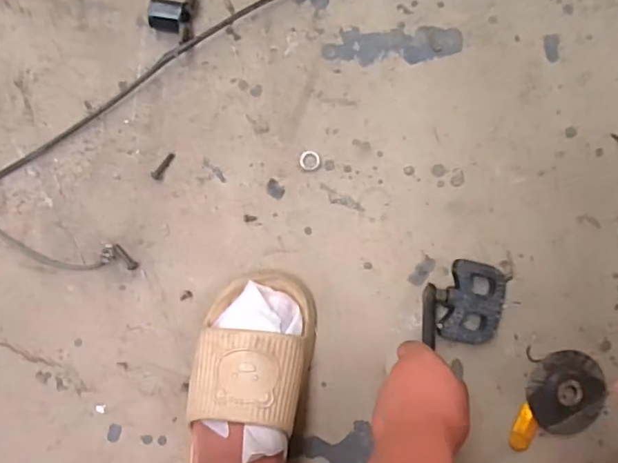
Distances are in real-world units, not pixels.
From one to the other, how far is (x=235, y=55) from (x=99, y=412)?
41.9 centimetres

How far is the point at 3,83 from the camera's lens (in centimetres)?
59.6

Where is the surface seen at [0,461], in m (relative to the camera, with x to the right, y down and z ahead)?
(-0.341, 0.255, 0.561)

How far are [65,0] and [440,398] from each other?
1.853ft

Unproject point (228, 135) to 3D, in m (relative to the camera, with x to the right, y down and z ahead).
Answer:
(-0.088, -0.103, 0.592)

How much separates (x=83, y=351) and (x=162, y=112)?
10.95 inches

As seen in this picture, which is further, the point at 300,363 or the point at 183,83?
the point at 183,83

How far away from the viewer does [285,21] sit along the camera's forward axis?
60.2 cm

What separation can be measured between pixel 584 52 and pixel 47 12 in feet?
1.918

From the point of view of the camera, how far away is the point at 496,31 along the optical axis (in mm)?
608

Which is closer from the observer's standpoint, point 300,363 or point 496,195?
point 300,363

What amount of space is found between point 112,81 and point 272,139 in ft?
0.618

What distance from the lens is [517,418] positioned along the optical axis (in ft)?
1.908

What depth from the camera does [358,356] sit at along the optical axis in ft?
1.908

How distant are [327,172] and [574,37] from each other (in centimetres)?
30.1

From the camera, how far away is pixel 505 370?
0.585 meters

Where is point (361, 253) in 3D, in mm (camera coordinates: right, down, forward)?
(57, 26, 588)

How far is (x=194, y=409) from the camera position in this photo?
1.716ft

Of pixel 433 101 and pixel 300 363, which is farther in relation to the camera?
pixel 433 101

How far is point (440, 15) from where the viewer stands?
1.990 ft

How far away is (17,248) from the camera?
1.910 ft
